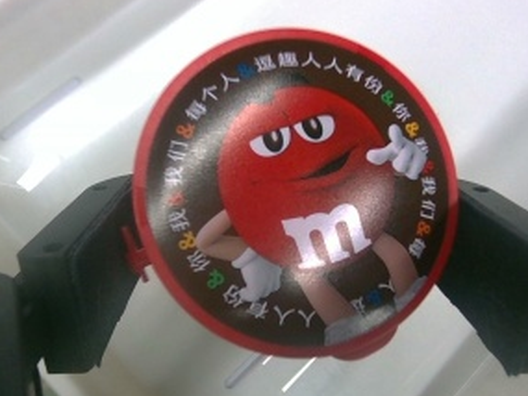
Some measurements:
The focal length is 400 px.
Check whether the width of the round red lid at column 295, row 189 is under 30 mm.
No.
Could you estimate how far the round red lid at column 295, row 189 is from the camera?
Somewhere near 7 cm.
